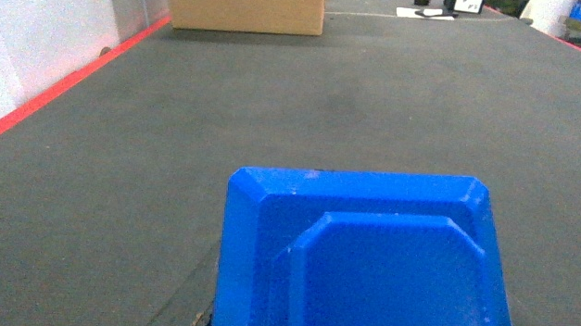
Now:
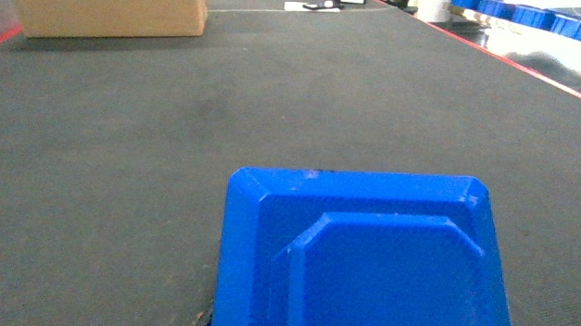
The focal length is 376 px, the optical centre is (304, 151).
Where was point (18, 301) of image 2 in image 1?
[207, 243]
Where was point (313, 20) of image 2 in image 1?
[428, 27]
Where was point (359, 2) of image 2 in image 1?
[474, 11]
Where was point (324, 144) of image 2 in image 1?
[454, 148]
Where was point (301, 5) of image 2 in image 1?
[413, 11]
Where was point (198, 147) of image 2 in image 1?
[334, 137]
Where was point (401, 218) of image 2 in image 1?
on the gripper
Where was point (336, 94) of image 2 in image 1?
[460, 100]
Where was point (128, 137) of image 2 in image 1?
[270, 121]
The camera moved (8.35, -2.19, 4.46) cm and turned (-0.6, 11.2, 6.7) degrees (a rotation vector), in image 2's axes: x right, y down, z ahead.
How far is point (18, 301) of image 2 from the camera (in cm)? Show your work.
Same point in image 1: (207, 243)
Lens distortion: small
Corrected for the turn = (207, 243) rotated by (0.6, -11.2, -6.7) degrees = (136, 261)
Disparity in x = 136 - 18 = 118 px
Pixels from centre = 136 - 304 = -168 px
Depth = (focal length * move right - pixels from centre * move ahead) / disparity = (376 * 8.35 - (-168) * 4.46) / 118 = (3139.6 - (-749.28)) / 118 = 3888.88 / 118 = 33.0 cm
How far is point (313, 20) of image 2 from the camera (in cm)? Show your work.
Same point in image 1: (428, 27)
Lens distortion: small
Corrected for the turn = (428, 27) rotated by (0.6, -11.2, -6.7) degrees = (336, 19)
Disparity in x = 336 - 313 = 23 px
Pixels from centre = 336 - 304 = 32 px
Depth = (focal length * move right - pixels from centre * move ahead) / disparity = (376 * 8.35 - 32 * 4.46) / 23 = (3139.6 - 142.72) / 23 = 2996.88 / 23 = 130.3 cm
